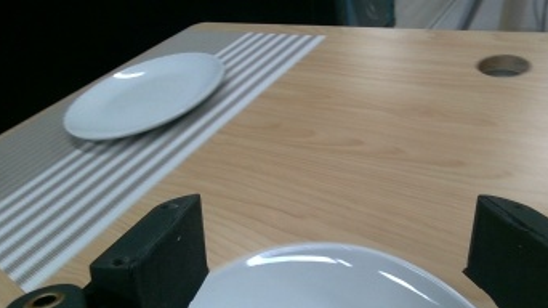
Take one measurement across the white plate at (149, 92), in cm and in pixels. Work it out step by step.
Actual span ≈ 20.0 cm
Opposite edges: (65, 122), (223, 70)
Apparent span = √((223 − 65)² + (122 − 70)²) = 166 px
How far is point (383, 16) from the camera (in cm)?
183.5
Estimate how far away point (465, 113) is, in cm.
31.0
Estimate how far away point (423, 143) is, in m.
0.291
